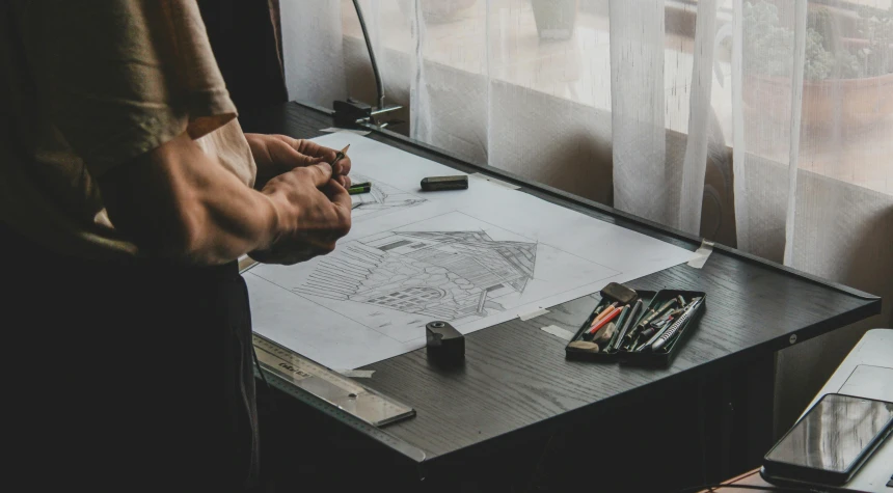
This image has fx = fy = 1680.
[request] What's the length of the vector from the pencil case near x=639, y=328 to the white drawing paper near x=438, y=264 (centimetres)? Answer in JSON.
[reply] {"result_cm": 33}
[request] What's the length of the vector from the metal ruler near x=326, y=386 to the point at x=41, y=142 (centimetres)? Answer in JSON.
[reply] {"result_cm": 46}
[request] What's the length of the vector from the point at x=569, y=4 to the point at x=26, y=171 (centimetres)? Answer in JSON.
[reply] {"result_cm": 129}
[request] quick q: the white drawing paper under 90 cm from the cam? Answer in JSON.
[reply] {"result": false}
[request] Which is the closer of the two, the metal ruler or the point at x=41, y=142? Answer in JSON.
[reply] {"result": "point at x=41, y=142"}
[request] Out of the pencil case and the point at x=26, y=171, which is closer in? Answer in JSON.
[reply] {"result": "point at x=26, y=171"}
[request] how far away is the point at x=569, y=4 from the camera in this shot
[centimetres] Answer in JSON.
[reply] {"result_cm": 256}
[request] I want to know how far the point at x=521, y=14 is from the camera. [centimetres] Answer in JSON.
[reply] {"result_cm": 266}
